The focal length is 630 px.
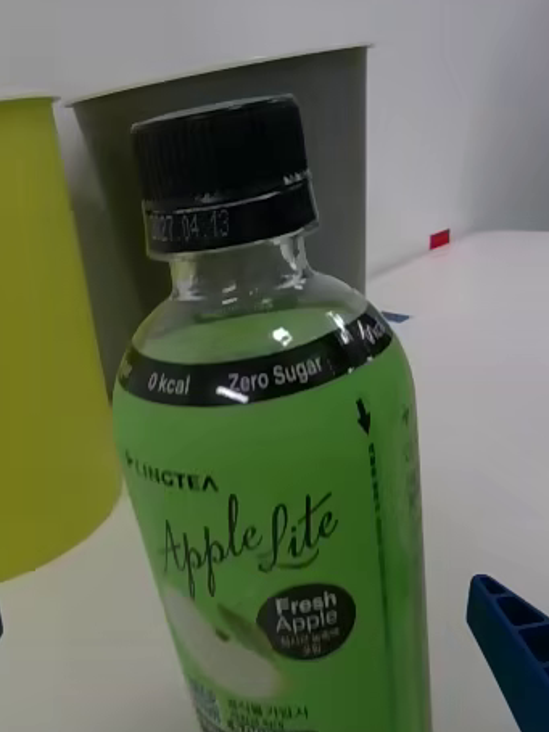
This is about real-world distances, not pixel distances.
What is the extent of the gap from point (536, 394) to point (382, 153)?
15.69 inches

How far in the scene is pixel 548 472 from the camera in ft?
1.147

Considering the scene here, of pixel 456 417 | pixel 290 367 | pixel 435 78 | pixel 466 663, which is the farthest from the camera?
pixel 435 78

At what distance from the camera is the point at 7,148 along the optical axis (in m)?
0.278

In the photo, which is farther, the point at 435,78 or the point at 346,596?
the point at 435,78

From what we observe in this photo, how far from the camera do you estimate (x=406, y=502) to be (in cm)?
12.2

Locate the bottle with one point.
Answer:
(277,594)

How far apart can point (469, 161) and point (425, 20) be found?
187 millimetres

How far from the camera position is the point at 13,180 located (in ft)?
0.930

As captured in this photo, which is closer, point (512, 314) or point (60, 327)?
point (60, 327)

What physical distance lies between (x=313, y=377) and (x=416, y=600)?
0.059m

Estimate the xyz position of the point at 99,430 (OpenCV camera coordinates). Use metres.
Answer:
(-0.103, 0.038, 0.365)

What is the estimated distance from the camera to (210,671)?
0.128m

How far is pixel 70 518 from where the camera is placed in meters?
0.346

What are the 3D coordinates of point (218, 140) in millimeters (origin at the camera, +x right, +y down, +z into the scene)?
(-9, -36, 103)

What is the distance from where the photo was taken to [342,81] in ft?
1.300

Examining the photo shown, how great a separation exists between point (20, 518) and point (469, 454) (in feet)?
0.851

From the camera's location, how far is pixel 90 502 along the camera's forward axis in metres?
0.358
